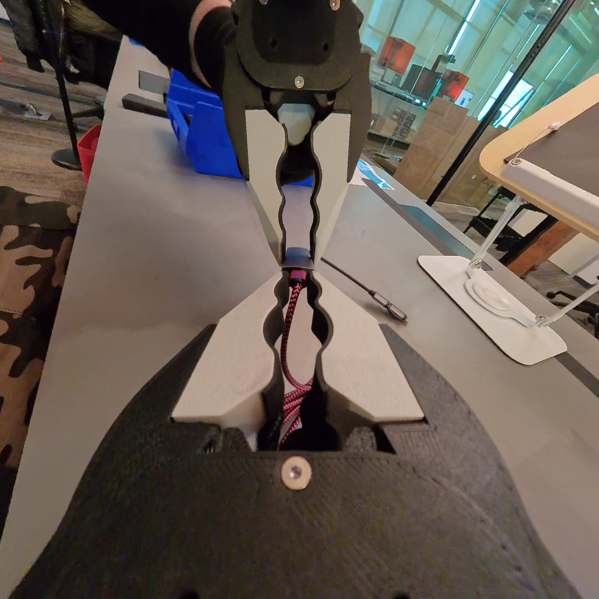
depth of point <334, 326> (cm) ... 9
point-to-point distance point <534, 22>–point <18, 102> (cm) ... 653
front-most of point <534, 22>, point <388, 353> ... point <388, 353>
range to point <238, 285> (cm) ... 28
